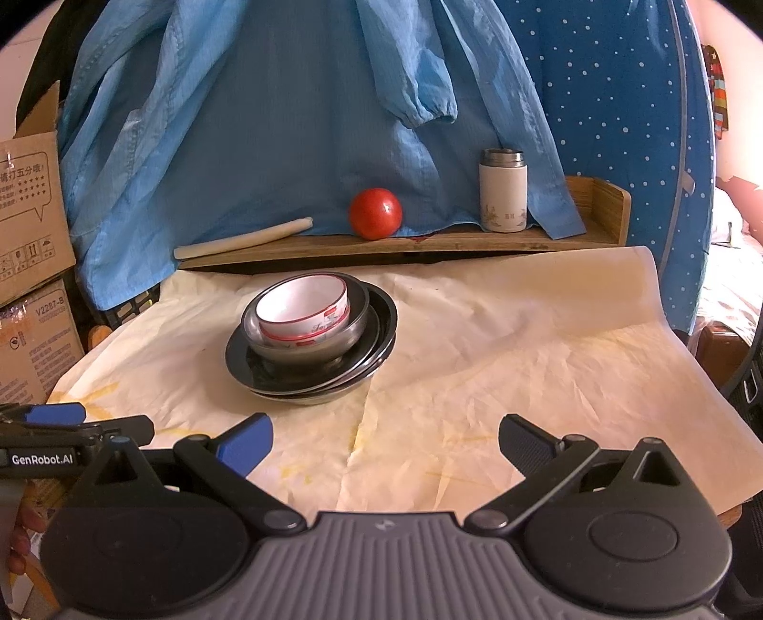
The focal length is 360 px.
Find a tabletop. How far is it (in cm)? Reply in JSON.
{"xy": [549, 344], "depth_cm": 32.9}
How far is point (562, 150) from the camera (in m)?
0.41
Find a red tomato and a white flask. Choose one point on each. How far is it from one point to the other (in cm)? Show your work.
Red tomato: pixel (376, 212), depth ≈ 41.7 cm
White flask: pixel (502, 191), depth ≈ 39.6 cm
Difference across the image ≈ 15.8 cm
Depth difference = 41.7 − 39.6 = 2.1 cm
Total distance = √(difference across the image² + depth difference²) = √(15.8² + 2.1²) = 15.9 cm
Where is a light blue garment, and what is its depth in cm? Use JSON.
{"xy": [286, 119], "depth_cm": 41.5}
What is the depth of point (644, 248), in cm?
33.6
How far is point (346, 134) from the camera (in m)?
0.40
